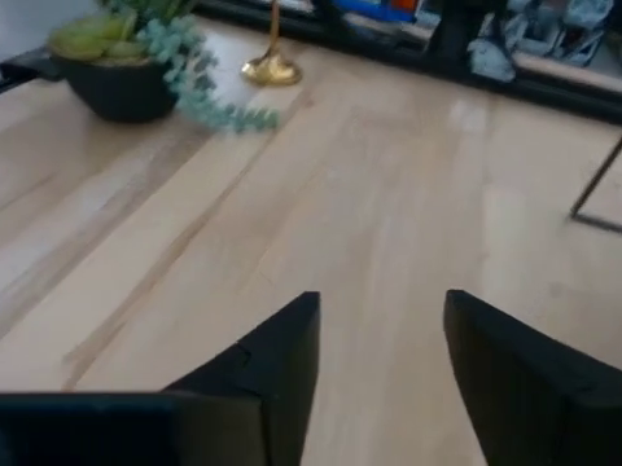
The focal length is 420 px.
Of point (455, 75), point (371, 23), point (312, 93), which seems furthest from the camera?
point (371, 23)

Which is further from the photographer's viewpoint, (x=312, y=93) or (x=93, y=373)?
(x=312, y=93)

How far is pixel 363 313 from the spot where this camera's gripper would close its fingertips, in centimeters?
14.2

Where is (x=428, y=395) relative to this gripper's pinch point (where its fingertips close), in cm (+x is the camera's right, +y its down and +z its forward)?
(4.2, 6.4, 10.4)

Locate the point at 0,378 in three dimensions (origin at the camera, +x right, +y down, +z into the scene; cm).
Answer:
(-14.3, 6.7, 20.3)

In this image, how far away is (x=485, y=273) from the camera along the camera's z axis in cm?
28.1

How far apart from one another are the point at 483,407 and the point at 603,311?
9.66 inches

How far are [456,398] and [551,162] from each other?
29.7 centimetres

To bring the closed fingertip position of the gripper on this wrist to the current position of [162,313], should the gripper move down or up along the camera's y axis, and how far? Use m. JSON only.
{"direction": "down", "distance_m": 0.024}

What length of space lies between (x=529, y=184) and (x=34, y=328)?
1.252 feet

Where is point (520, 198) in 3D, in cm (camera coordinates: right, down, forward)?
(18.1, -3.0, 35.0)

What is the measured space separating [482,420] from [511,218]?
0.28 meters

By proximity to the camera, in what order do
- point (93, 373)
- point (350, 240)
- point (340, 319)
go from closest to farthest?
point (93, 373) → point (340, 319) → point (350, 240)

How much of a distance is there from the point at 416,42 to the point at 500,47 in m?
0.11

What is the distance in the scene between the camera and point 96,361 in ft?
0.69

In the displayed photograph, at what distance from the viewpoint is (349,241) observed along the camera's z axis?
0.957 ft

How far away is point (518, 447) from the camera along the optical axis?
6.8 cm

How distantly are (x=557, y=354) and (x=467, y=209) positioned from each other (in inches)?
11.06

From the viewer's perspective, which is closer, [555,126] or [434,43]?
[555,126]

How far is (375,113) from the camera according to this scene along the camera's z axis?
1.429ft

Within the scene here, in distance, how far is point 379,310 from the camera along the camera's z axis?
9.85 inches

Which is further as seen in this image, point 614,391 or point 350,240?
point 350,240

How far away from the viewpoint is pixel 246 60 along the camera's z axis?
0.50m

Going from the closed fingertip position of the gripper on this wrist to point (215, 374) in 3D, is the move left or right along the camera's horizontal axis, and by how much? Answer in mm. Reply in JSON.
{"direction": "left", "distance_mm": 33}

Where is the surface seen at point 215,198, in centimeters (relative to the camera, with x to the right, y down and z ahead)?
(-6.8, -2.5, 31.0)

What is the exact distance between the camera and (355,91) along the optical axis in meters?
0.47

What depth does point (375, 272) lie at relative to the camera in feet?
0.89
